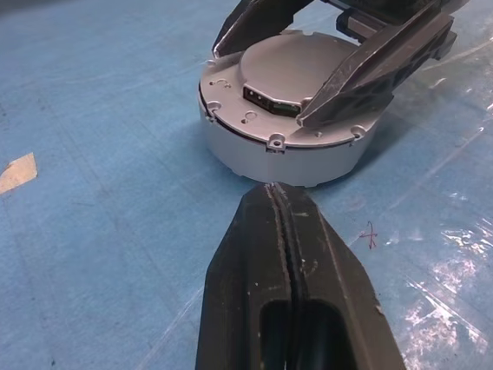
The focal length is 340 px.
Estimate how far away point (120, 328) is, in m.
0.127
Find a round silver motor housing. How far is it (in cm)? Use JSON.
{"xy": [254, 91], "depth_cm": 15.3}
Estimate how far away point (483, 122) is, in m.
0.190
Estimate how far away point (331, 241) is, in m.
0.070
